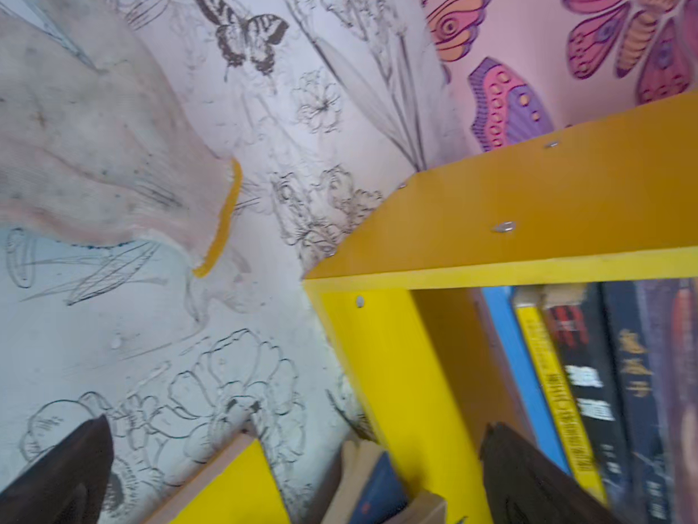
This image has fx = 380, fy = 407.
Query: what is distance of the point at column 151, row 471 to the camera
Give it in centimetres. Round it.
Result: The depth is 20 centimetres.
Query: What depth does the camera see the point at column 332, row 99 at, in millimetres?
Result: The depth is 343 millimetres.
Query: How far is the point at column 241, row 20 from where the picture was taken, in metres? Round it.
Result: Roughly 0.27 metres.
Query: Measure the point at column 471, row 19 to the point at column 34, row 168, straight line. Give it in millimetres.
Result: Just about 524 millimetres.
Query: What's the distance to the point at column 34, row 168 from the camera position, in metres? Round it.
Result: The point at column 34, row 168 sits about 0.16 metres away.
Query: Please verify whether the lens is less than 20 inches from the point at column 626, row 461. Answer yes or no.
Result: Yes
